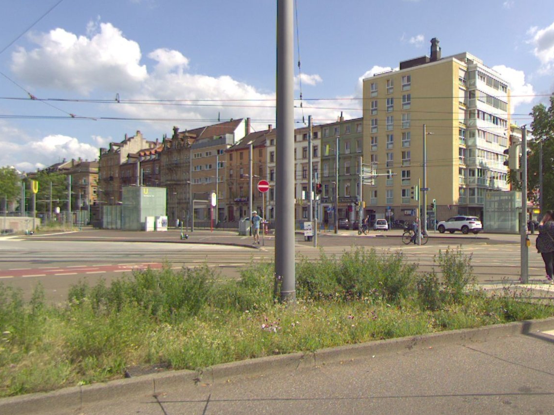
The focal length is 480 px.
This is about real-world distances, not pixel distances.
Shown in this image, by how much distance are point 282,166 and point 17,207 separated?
169 ft

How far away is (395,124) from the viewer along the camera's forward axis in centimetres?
7040

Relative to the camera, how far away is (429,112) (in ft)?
217

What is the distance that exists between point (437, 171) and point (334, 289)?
61.9 m

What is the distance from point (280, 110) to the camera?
6653 mm

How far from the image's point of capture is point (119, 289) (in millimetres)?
6624

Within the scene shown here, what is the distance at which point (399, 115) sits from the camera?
70146 mm

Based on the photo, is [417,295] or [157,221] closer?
[417,295]

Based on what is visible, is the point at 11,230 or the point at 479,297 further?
the point at 11,230

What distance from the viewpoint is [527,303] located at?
6350 millimetres

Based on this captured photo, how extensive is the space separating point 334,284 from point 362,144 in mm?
69824

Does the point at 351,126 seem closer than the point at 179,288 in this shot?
No

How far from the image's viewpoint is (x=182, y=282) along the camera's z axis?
22.5 feet

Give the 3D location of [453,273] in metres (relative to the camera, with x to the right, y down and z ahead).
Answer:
(2.86, 1.03, 7.50)

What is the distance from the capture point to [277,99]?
6.59m

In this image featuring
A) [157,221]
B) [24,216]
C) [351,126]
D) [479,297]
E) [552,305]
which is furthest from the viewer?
[351,126]

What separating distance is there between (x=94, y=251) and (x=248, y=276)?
41.5 feet

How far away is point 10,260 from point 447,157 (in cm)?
5845

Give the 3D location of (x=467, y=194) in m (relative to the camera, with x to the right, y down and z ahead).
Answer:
(27.48, -1.82, 66.51)

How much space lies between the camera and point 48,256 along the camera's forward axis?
17.3 meters

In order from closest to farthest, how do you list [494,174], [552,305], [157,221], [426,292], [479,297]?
1. [552,305]
2. [479,297]
3. [426,292]
4. [157,221]
5. [494,174]

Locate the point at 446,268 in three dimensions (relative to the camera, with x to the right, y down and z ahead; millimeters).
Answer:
(2823, 972, 7710)

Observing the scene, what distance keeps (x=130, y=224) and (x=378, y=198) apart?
126 ft
